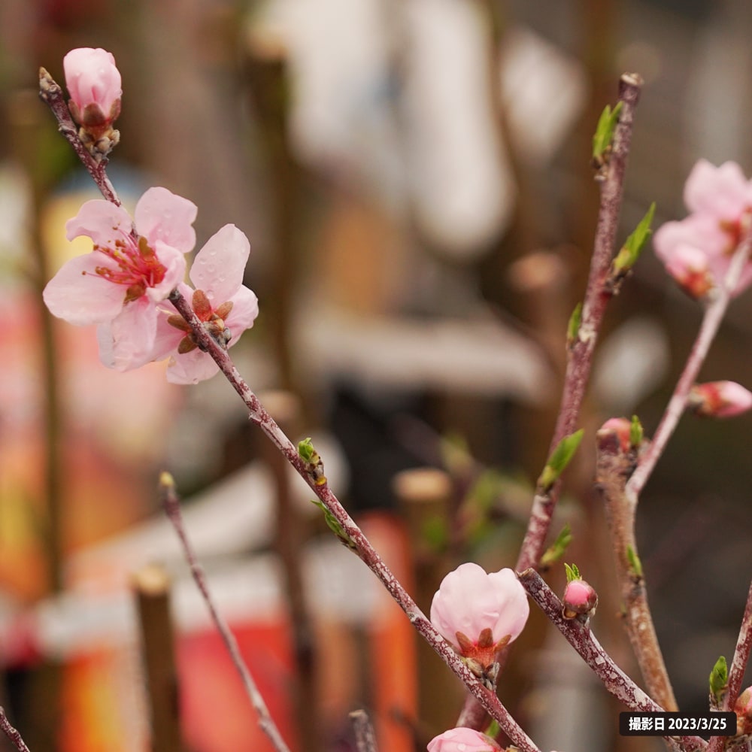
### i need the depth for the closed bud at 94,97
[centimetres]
31.1 cm

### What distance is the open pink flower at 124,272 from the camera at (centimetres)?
31.9 cm

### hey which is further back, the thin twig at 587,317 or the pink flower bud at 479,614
the thin twig

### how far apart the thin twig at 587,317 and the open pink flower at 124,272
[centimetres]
12.2 cm

